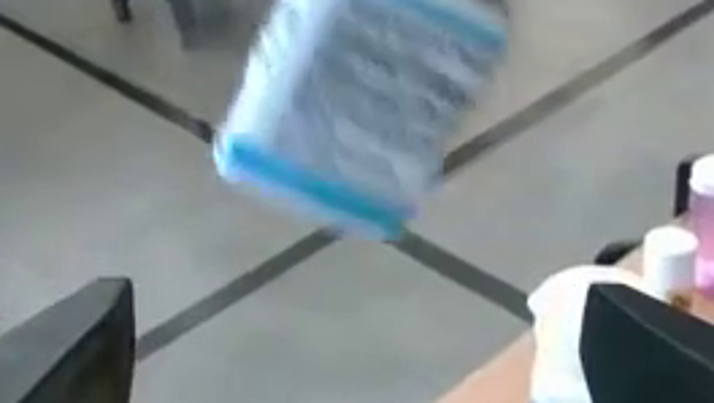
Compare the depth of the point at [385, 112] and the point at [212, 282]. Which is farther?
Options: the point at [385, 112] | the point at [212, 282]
the point at [212, 282]
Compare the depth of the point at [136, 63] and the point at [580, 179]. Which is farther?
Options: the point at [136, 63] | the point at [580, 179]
the point at [136, 63]
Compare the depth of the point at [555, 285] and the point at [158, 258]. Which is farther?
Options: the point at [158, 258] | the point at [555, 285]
the point at [158, 258]
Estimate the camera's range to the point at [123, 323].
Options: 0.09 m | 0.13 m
0.09 m
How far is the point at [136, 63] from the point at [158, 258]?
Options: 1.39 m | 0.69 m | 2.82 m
1.39 m
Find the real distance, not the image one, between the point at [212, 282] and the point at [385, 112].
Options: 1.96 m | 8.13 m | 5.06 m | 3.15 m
1.96 m
